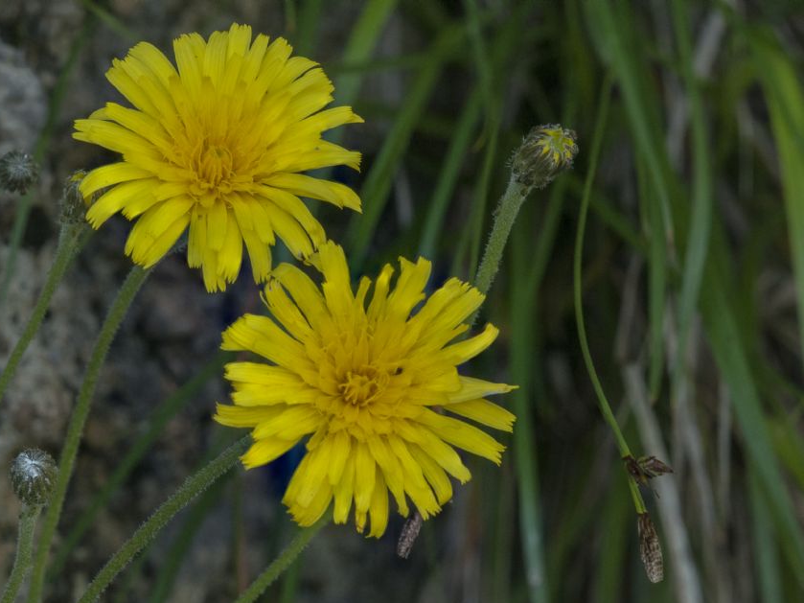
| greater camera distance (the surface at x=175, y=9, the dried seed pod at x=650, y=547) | The surface at x=175, y=9. |
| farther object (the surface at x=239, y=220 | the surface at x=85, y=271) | The surface at x=85, y=271. |
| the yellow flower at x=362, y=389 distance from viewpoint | 19.1 cm. |
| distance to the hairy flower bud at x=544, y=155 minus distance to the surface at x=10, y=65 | -5.5 cm. |
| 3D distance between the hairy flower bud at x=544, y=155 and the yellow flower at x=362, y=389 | 3.7 cm. |
